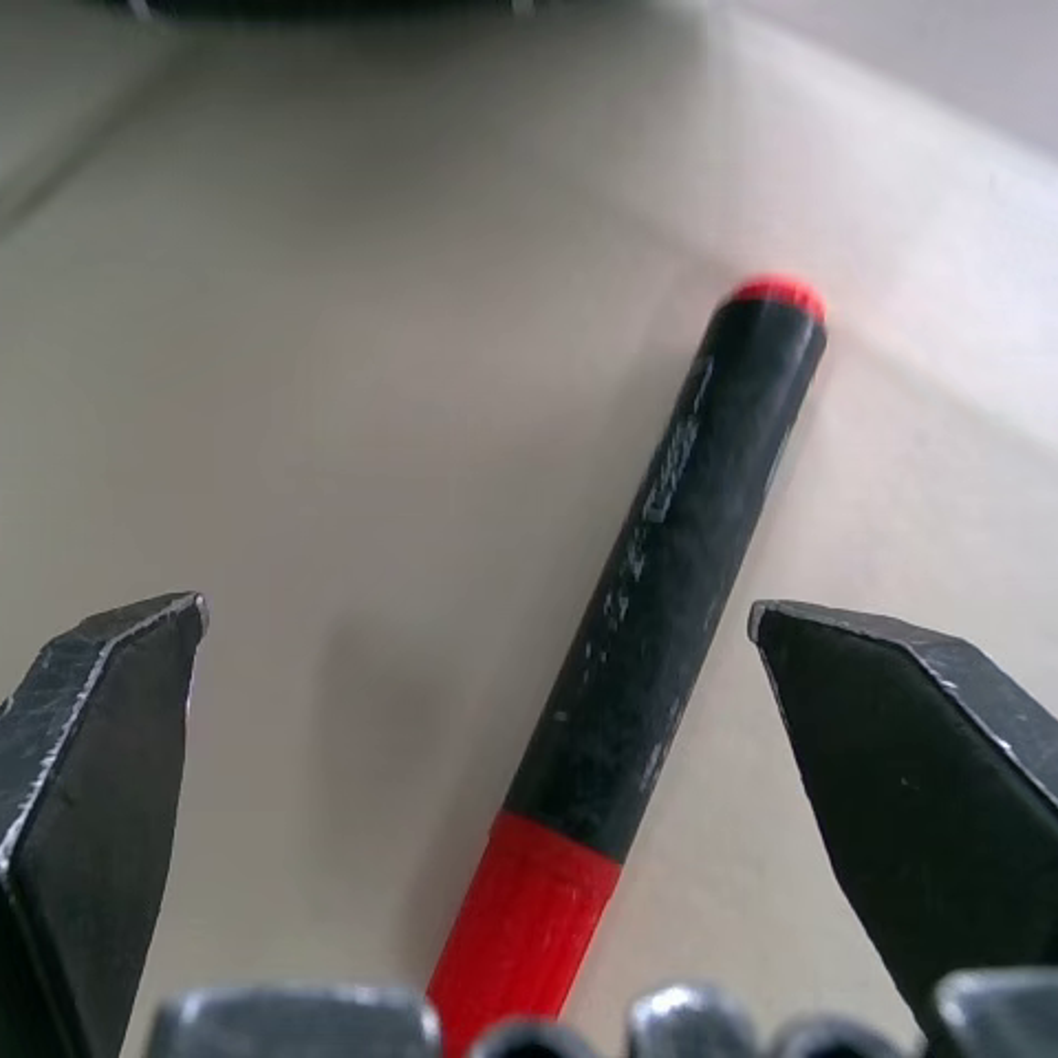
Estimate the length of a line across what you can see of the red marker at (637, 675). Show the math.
True size ~ 1.7 cm
Edge pixels: (570, 648), (688, 696)
Size in the image = sqrt((688 - 570)**2 + (696 - 648)**2) = 127 px
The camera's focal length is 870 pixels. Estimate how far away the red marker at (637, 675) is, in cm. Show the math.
Distance = focal length * true size / size in the image = 870 * 1.7 / 127 = 11.6 cm
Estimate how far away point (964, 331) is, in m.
0.147
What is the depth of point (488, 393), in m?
0.142
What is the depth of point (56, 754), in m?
0.064
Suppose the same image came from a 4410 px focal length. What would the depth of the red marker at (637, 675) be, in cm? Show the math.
Distance = focal length * true size / size in the image = 4410 * 1.7 / 127 = 59.0 cm
